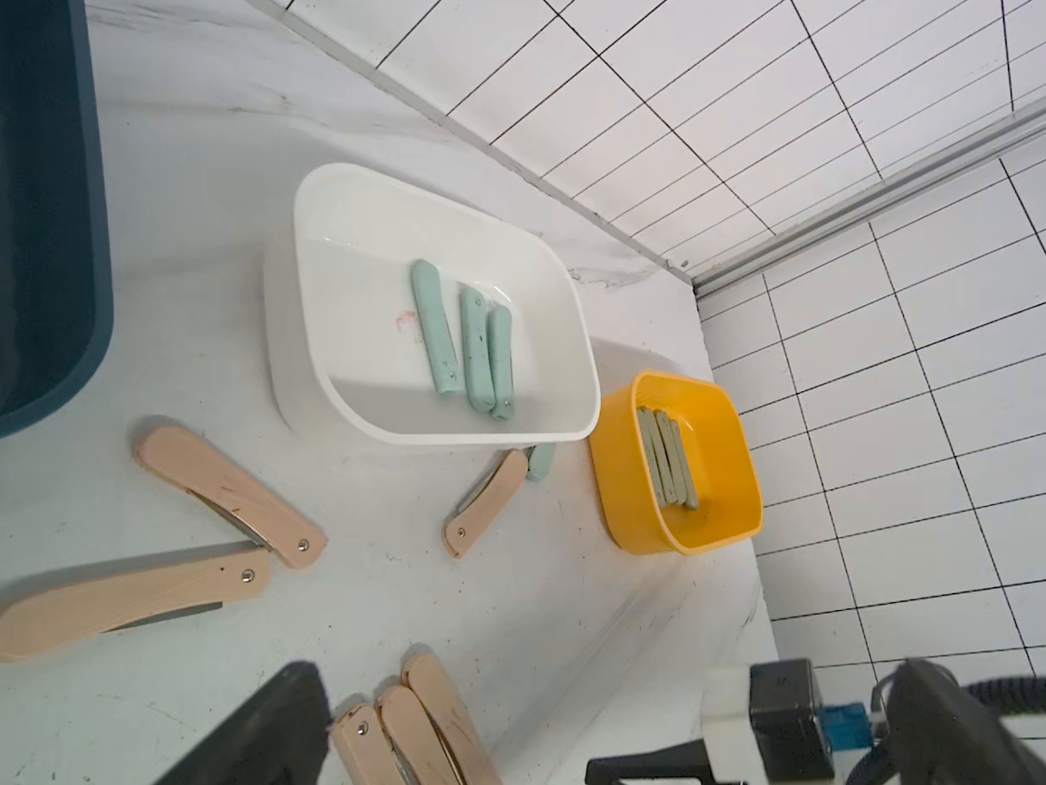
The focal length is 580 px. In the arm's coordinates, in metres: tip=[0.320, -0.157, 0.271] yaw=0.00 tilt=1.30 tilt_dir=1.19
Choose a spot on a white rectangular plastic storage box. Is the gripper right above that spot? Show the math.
White rectangular plastic storage box: pixel (355, 223)
Where the gripper would land: (58, 766)
Error right in the picture ≈ 0.027 m
Error up in the picture ≈ 0.285 m
Picture right, in the arm's axes = (cos(yaw), sin(yaw)) = (cos(0.00), sin(0.00)) = (1.000, 0.000)
Picture up, in the arm's axes = (-sin(yaw), cos(yaw)) = (0.000, 1.000)
Move = error right * picture right + error up * picture up = 0.027 * (1.000, 0.000) + 0.285 * (0.000, 1.000) = (0.027, 0.285) m
New position = tip + move = (0.320, -0.157) + (0.027, 0.285) = (0.347, 0.128) m
Length of the move = sqrt(0.027^2 + 0.285^2) = 0.286 m
Lined up (within 0.02 m)? 0.286 >= 0.02, so no
